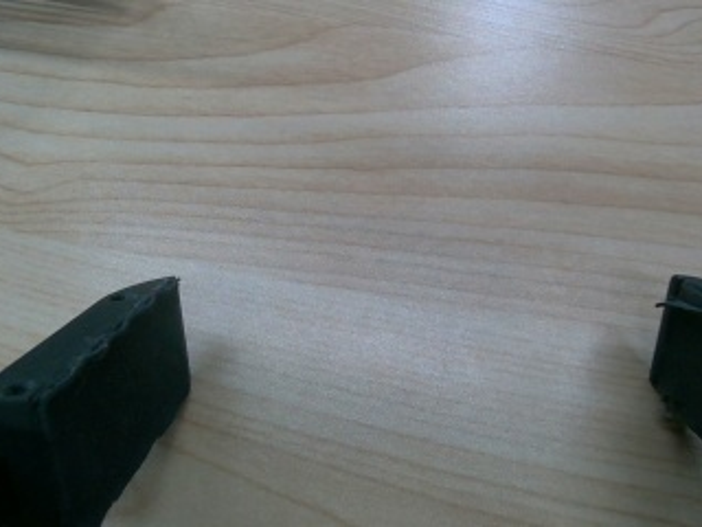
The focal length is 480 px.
Of the surface at (x=38, y=341) and the surface at (x=295, y=119), nearest the camera position is the surface at (x=38, y=341).
The vector from the surface at (x=295, y=119) to the surface at (x=266, y=165) has a length of 16 millimetres.
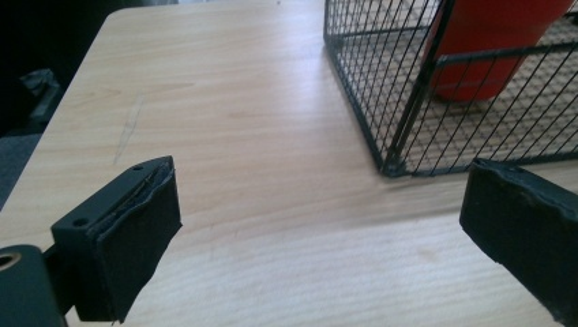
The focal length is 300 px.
Of the surface at (x=252, y=83) and the surface at (x=239, y=221), nearest the camera position is the surface at (x=239, y=221).
The vector from the surface at (x=521, y=105) to the surface at (x=396, y=183) has a length of 151 millimetres.
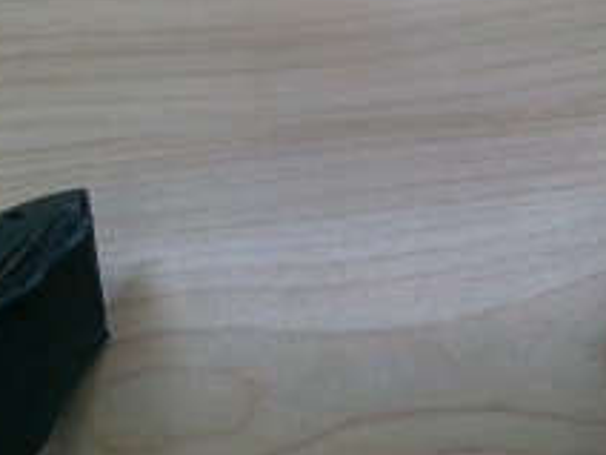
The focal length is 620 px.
The vector from the surface at (x=381, y=244) to the surface at (x=290, y=187) has a length of 19 millimetres.
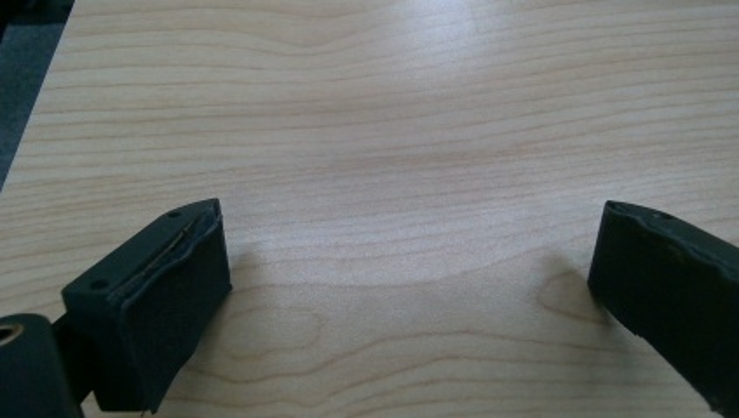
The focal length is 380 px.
The vector from the surface at (x=115, y=178) to the surface at (x=190, y=380) has a length of 64 millimetres.
